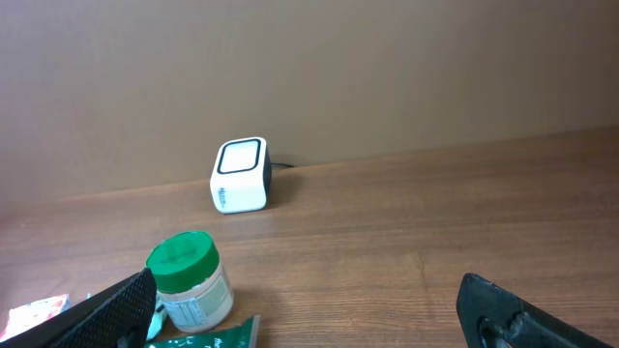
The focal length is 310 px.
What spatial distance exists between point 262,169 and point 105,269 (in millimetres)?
266

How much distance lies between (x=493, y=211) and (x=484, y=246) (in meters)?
0.074

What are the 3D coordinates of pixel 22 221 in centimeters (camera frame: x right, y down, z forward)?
(-59.1, 10.2, 64.7)

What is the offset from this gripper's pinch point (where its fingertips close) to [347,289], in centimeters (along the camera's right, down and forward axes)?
(4.3, 8.8, 23.6)

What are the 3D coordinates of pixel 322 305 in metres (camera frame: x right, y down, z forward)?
(0.016, 0.135, 0.318)

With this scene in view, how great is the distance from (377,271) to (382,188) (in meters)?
0.182

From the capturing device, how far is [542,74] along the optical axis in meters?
0.526

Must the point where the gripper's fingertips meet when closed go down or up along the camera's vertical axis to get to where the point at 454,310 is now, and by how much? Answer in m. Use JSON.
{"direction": "down", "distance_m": 0.092}

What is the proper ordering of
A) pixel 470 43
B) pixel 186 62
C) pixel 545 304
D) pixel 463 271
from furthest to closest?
1. pixel 186 62
2. pixel 470 43
3. pixel 463 271
4. pixel 545 304

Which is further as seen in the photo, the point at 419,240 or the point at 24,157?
the point at 24,157

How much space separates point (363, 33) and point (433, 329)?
44.8 cm

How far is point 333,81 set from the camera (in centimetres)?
56.3

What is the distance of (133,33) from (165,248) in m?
0.443

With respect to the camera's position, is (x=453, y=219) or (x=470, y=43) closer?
(x=453, y=219)

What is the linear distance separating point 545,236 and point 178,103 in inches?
24.18

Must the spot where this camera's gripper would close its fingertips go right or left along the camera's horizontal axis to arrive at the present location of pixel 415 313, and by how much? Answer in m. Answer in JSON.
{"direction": "right", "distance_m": 0.101}

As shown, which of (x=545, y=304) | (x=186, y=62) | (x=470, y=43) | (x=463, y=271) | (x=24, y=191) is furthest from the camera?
(x=24, y=191)

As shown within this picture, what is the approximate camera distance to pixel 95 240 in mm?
523

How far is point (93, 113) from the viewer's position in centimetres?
63.3

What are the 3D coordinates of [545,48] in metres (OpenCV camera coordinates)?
(0.391, -0.203, 0.508)

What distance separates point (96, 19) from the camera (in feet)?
1.811

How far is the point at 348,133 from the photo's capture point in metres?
0.605

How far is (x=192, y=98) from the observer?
0.601 metres

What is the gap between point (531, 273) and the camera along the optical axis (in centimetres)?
30.6

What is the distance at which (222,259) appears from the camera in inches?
16.32

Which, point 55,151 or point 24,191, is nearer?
point 55,151

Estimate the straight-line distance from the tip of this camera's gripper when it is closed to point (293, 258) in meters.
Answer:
0.305
